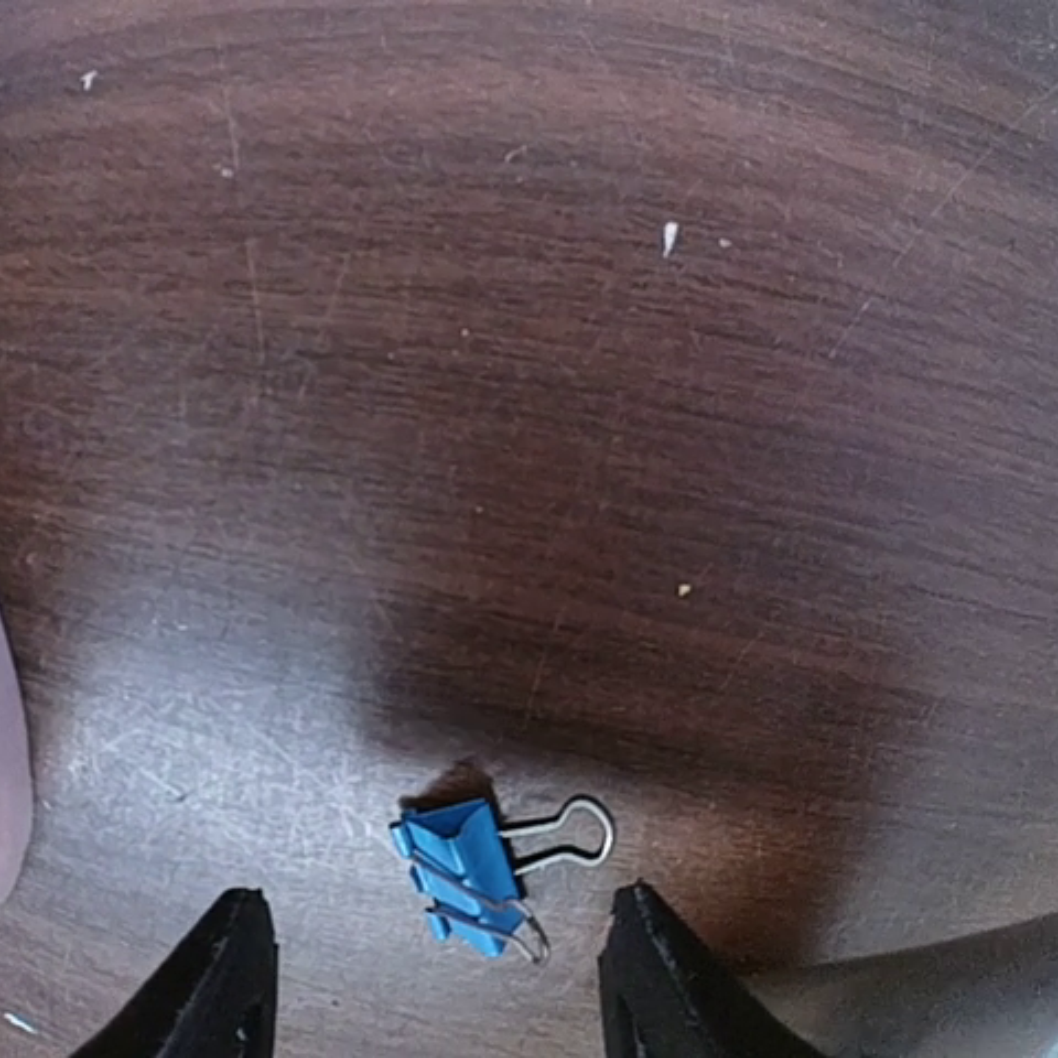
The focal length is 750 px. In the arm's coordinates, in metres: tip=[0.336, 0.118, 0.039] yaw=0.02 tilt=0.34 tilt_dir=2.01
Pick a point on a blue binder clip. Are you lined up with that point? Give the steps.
Blue binder clip: pixel (466, 869)
Where the gripper would land: (457, 843)
Offset right in the image ≈ 0.002 m
Offset up in the image ≈ -0.005 m
Image right, in the arm's axes = (cos(yaw), sin(yaw)) = (cos(0.02), sin(0.02)) = (1.000, 0.020)
Image up, in the arm's axes = (-sin(yaw), cos(yaw)) = (-0.020, 1.000)
Move = offset right × image right + offset up × image up = 0.002 × (1.000, 0.020) + (-0.005) × (-0.020, 1.000) = (0.002, -0.005) m
Target = tip + move = (0.336, 0.118) + (0.002, -0.005) = (0.338, 0.113) m
Distance to move = √(0.002² + (-0.005)²) = 0.005 m
Lined up (within 0.02 m)? 0.005 < 0.02, so yes
